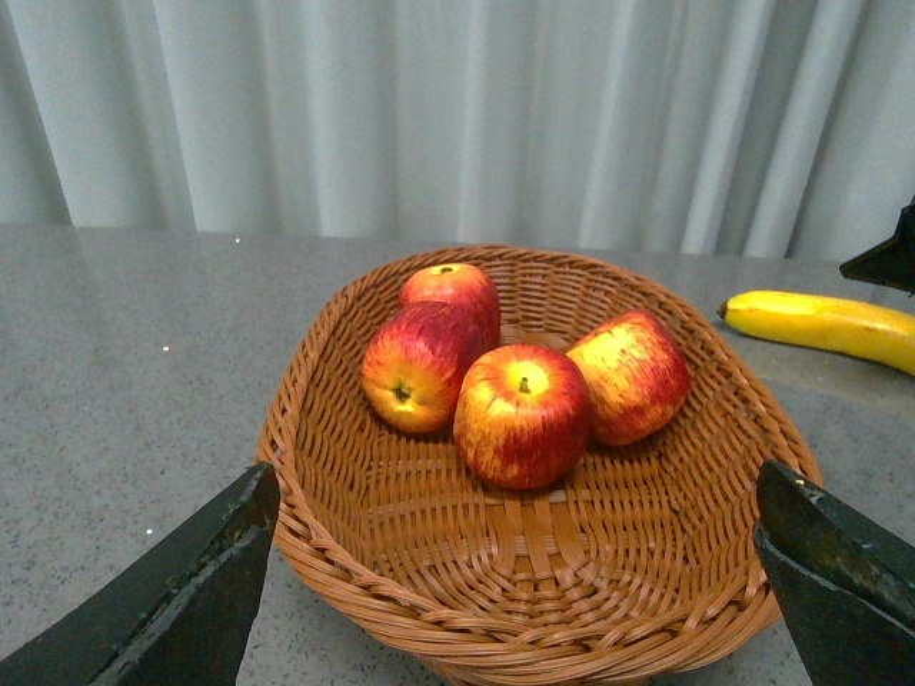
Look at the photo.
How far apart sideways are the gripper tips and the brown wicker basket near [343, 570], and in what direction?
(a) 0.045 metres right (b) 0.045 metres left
b
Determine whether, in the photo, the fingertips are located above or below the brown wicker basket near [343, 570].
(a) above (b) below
a
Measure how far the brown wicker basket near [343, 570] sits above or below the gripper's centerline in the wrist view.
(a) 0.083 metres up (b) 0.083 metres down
b
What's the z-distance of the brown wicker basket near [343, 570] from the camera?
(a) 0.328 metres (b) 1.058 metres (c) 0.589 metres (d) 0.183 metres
d
